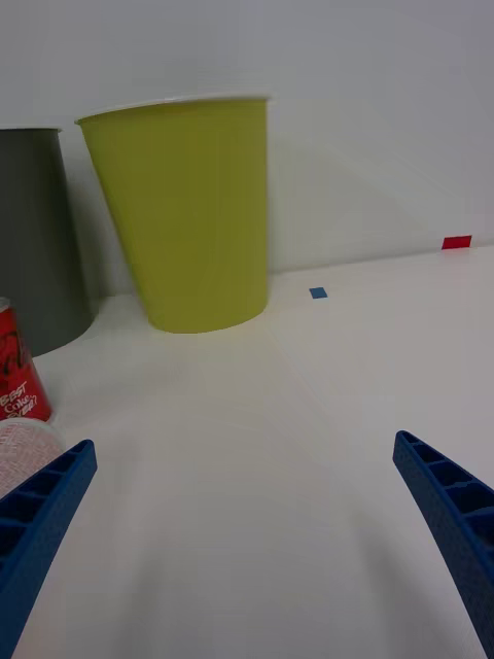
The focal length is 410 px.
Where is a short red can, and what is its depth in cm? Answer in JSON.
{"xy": [19, 369], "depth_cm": 30.1}
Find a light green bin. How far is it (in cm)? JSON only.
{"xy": [186, 212], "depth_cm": 39.2}
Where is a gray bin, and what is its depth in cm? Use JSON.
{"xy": [36, 237], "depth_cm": 41.7}
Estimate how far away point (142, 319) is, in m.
0.517
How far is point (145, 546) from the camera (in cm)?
22.2
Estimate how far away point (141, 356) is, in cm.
42.3
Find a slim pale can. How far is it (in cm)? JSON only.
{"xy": [21, 448], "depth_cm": 22.9}
